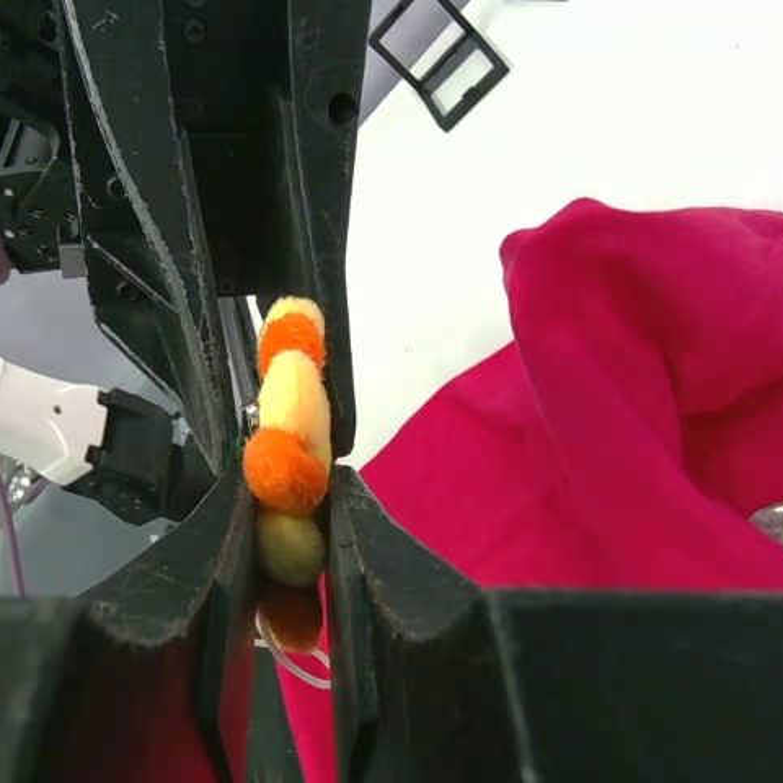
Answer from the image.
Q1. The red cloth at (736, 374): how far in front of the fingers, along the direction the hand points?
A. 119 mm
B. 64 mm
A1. A.

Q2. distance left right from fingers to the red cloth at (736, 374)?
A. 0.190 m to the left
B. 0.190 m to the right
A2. B.

